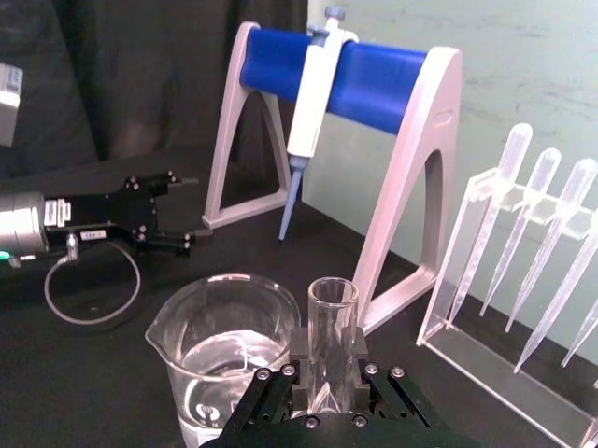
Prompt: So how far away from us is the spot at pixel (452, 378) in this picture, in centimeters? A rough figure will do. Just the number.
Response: 35

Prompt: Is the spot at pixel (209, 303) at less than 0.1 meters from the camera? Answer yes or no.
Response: no

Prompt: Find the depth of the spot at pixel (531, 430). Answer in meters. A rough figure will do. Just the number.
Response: 0.31

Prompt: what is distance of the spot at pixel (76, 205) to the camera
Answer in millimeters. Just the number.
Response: 348

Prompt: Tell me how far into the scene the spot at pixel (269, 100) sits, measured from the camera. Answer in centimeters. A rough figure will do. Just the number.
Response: 52

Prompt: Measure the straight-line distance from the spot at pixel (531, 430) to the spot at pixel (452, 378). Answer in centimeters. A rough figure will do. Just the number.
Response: 7

